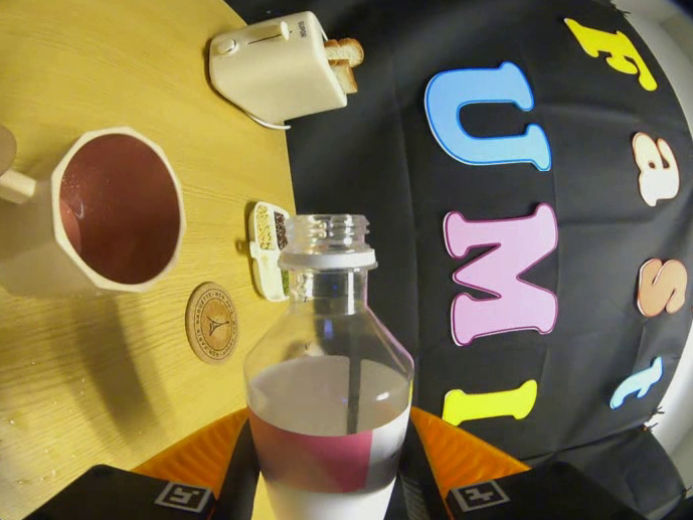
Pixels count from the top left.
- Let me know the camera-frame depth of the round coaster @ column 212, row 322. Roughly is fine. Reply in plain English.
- It's about 283 mm away.
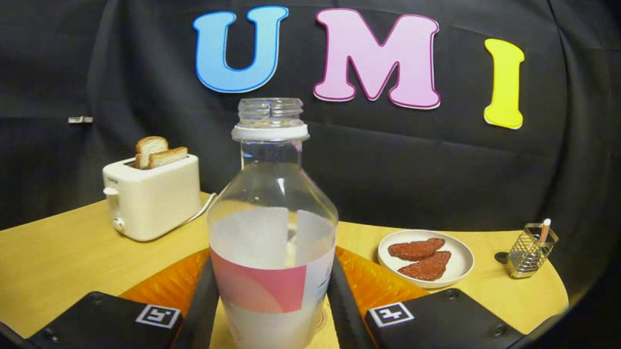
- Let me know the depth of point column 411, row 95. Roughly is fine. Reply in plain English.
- It's about 590 mm away.
